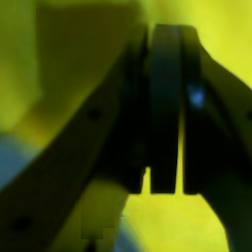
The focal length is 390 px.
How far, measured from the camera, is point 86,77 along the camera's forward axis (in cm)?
15.7

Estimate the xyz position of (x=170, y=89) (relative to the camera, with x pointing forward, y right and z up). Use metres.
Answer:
(0.090, 0.011, 0.009)

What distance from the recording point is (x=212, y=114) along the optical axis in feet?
0.28

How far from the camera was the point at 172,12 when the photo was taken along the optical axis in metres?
0.14

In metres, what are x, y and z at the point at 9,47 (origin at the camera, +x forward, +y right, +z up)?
(0.155, -0.045, 0.031)

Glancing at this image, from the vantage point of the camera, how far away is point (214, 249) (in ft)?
0.63

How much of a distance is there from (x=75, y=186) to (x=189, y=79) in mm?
40

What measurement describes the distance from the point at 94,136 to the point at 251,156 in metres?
0.03

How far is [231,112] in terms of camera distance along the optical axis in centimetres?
8.1

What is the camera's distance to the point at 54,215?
0.06 metres

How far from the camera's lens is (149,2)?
5.67 inches

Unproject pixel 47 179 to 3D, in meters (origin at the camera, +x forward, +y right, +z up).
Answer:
(0.069, -0.013, -0.009)

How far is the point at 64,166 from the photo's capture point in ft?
0.24

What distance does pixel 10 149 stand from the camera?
17.8 centimetres
